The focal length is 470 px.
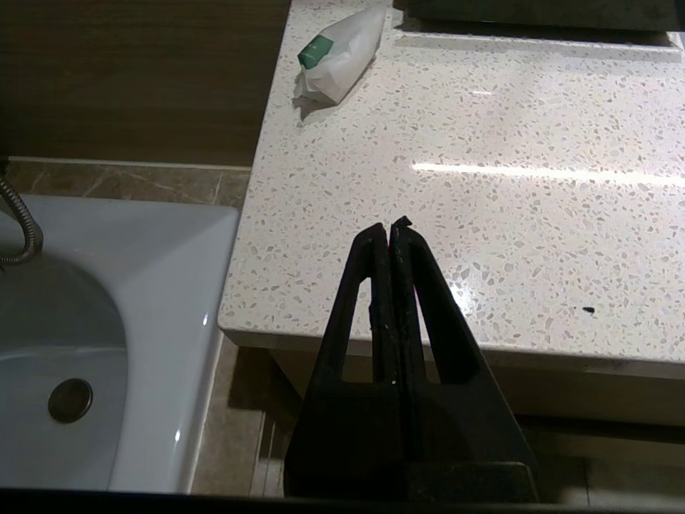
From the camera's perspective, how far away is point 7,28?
475mm

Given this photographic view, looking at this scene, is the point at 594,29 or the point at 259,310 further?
the point at 594,29

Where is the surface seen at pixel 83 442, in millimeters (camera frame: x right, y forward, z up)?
(-382, 680, -273)

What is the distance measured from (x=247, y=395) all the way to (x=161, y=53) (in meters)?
0.372

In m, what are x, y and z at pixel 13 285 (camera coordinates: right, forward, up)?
(-0.467, 0.661, -0.040)

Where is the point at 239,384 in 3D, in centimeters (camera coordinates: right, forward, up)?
(-11.4, 50.9, -14.0)

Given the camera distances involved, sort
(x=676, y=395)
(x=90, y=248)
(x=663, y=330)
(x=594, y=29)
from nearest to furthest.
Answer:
(x=663, y=330) < (x=676, y=395) < (x=594, y=29) < (x=90, y=248)

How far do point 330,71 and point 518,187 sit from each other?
149 mm

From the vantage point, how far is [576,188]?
0.993 ft

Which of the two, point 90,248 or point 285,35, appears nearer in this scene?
point 285,35

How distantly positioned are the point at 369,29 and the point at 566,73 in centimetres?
15.4

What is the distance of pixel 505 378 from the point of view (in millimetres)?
296

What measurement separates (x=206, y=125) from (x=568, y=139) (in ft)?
1.389

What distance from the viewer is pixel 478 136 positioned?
326 mm

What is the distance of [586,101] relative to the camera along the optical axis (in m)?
0.337

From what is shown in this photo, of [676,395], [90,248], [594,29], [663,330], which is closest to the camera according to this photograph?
[663,330]

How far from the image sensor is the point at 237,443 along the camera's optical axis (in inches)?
18.91

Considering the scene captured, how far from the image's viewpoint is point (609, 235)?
0.285 meters

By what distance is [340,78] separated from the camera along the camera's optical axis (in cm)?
32.7

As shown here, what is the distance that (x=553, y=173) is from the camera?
0.309 metres

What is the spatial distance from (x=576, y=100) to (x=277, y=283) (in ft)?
0.836

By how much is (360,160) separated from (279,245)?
0.084 meters
